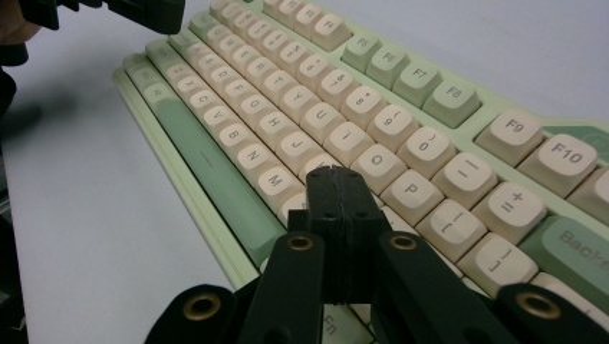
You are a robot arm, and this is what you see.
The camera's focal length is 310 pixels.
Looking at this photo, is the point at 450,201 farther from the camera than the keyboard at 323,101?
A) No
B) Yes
A) No
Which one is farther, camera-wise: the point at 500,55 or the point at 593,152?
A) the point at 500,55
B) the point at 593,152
A) the point at 500,55
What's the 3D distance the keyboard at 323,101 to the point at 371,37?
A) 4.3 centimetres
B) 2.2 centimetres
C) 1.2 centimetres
A) 4.3 centimetres
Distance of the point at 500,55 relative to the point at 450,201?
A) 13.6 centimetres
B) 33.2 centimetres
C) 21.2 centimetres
A) 13.6 centimetres
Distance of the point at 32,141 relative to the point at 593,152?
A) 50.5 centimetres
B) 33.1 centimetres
B) 33.1 centimetres
